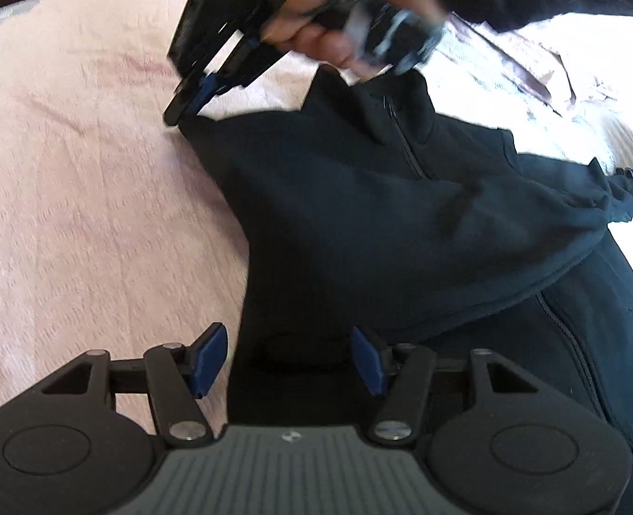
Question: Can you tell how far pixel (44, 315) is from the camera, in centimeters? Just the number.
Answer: 16.1

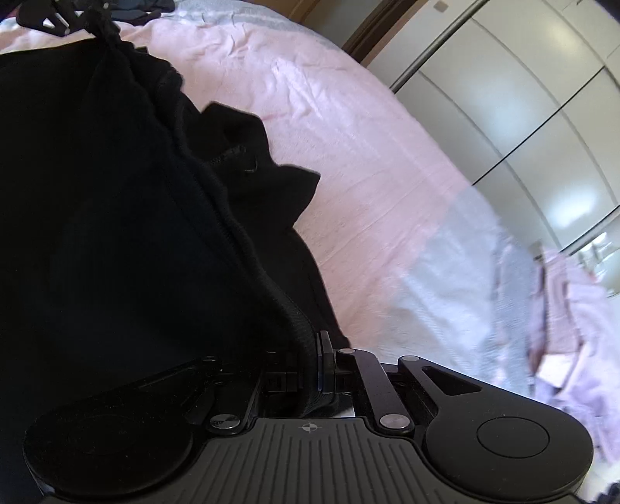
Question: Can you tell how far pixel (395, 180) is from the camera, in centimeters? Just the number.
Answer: 55.6

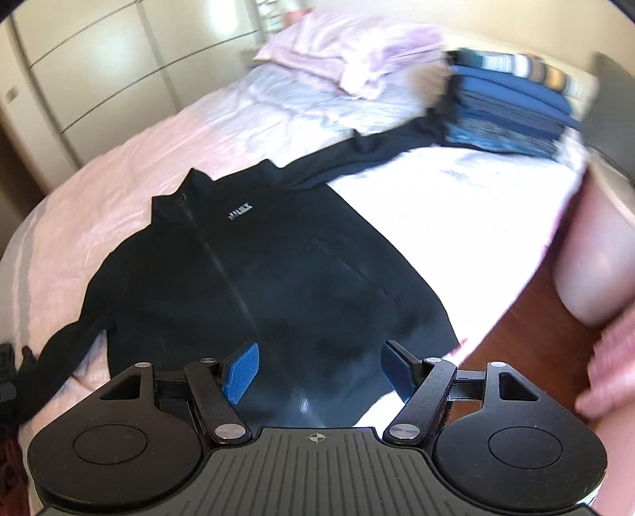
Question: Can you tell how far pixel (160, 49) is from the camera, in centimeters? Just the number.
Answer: 138.1

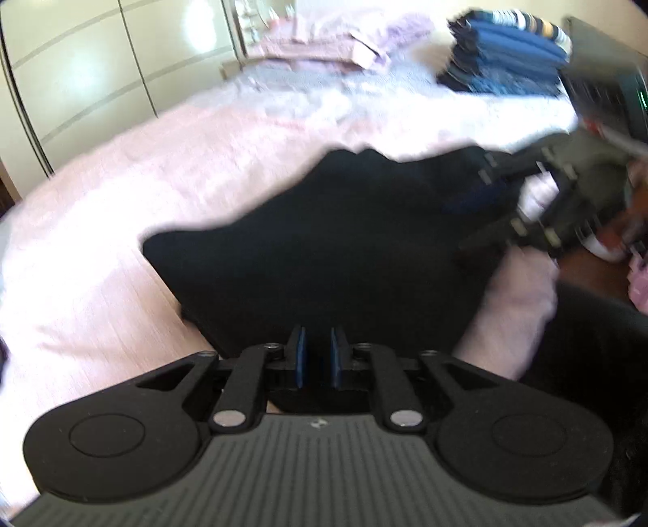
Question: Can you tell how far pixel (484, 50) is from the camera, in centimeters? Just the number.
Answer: 55.0

